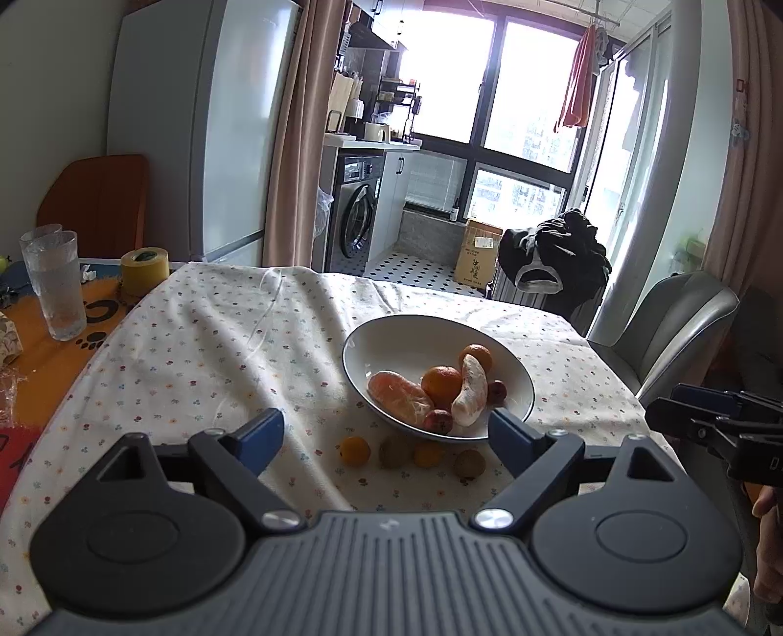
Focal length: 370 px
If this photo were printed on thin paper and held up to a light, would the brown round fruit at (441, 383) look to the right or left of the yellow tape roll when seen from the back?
Left

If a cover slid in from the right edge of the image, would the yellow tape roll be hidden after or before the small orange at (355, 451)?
After

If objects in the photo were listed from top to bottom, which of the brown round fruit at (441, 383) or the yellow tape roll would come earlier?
The yellow tape roll

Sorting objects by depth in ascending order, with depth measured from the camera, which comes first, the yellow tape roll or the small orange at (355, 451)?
The small orange

